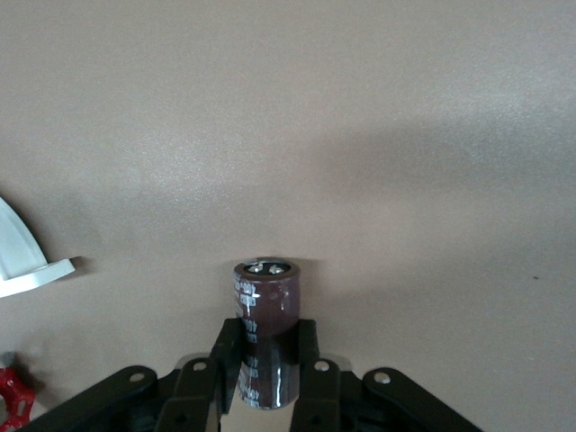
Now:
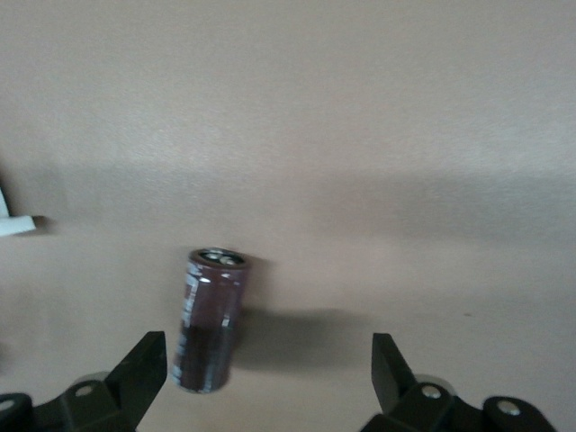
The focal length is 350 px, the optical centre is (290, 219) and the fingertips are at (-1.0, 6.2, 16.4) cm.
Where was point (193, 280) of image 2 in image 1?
[246, 298]
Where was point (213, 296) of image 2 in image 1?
[268, 311]
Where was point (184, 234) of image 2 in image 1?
[225, 248]
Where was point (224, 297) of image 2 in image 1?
[279, 309]
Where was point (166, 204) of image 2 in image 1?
[201, 221]
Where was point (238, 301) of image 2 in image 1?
[294, 310]
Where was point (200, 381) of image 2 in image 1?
[271, 397]
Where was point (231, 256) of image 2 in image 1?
[277, 263]
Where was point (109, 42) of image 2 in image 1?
[112, 68]
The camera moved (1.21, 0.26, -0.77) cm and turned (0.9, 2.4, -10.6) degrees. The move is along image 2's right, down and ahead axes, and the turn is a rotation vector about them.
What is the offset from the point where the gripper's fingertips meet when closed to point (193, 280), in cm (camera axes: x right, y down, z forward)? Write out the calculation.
In image 1: (246, 298)
Lens distortion: small
Without the rotation = (246, 298) rotated by (-0.9, -2.4, 10.6) degrees = (216, 293)
Shift in x = 216 - 193 = 23 px
Pixels from centre = 216 - 290 = -74 px
Depth = (focal length * move right - pixels from centre * move ahead) / shift = (350 * 1.21 - (-74) * (-0.77)) / 23 = (423.5 - 56.98) / 23 = 366.52 / 23 = 15.9 cm
Right of the camera = (x - centre x) * depth / focal length = (193 - 290) * 15.9 / 350 = -4.4 cm
Down from the camera = (y - centre y) * depth / focal length = (280 - 219) * 15.9 / 350 = 2.8 cm
Offset = (right, down, depth) - fingertips = (-4.4, 2.8, 15.9) - (-1.0, 6.2, 16.4) = (-3.4, -3.4, -0.5) cm
Would closing now pinch that exact spot? no
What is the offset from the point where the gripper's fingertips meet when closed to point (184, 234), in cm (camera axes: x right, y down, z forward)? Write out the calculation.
In image 1: (225, 248)
Lens distortion: small
Without the rotation = (225, 248) rotated by (-0.9, -2.4, 10.6) degrees = (205, 240)
Shift in x = 205 - 184 = 21 px
Pixels from centre = 205 - 290 = -85 px
Depth = (focal length * move right - pixels from centre * move ahead) / shift = (350 * 1.21 - (-85) * (-0.77)) / 21 = (423.5 - 65.45) / 21 = 358.05 / 21 = 17.1 cm
Right of the camera = (x - centre x) * depth / focal length = (184 - 290) * 17.1 / 350 = -5.2 cm
Down from the camera = (y - centre y) * depth / focal length = (234 - 219) * 17.1 / 350 = 0.7 cm
Offset = (right, down, depth) - fingertips = (-5.2, 0.7, 17.1) - (-1.0, 6.2, 16.4) = (-4.2, -5.5, 0.7) cm
Would closing now pinch that exact spot? no
